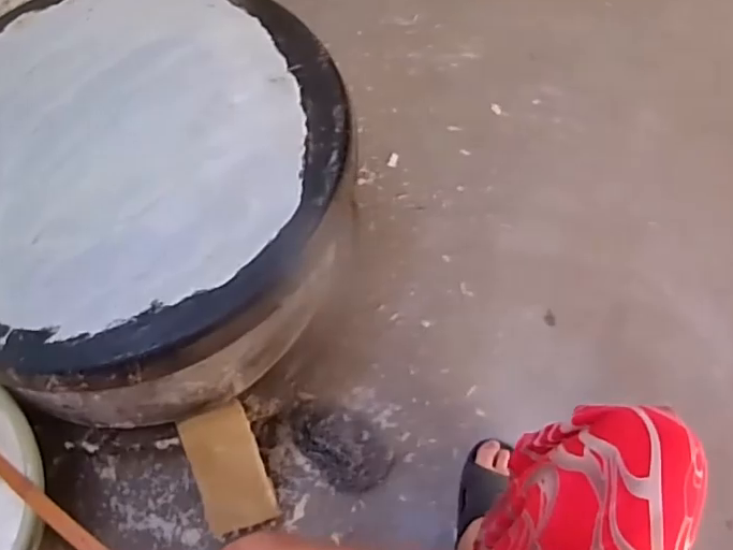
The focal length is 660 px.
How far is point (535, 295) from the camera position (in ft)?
3.31

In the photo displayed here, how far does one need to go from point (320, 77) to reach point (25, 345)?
1.493ft

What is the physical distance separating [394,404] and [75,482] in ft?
1.47

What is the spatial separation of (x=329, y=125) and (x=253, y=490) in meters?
0.44

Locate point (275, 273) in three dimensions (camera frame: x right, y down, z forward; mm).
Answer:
(-89, -1, 646)

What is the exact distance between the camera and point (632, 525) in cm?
43.0

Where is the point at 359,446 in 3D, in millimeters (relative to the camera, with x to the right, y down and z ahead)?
(-9, 223, 838)

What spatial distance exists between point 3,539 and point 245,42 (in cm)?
70.1

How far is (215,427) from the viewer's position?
736 mm

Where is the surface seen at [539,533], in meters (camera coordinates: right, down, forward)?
(0.134, 0.206, 0.482)

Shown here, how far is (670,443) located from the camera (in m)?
0.45

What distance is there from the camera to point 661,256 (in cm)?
108.8

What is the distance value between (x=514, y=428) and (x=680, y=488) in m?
0.46

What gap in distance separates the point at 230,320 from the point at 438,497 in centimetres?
39.1

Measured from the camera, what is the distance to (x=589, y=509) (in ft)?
1.48

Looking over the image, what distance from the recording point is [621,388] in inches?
37.64

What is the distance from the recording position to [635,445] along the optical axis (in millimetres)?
450

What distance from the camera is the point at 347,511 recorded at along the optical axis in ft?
2.67
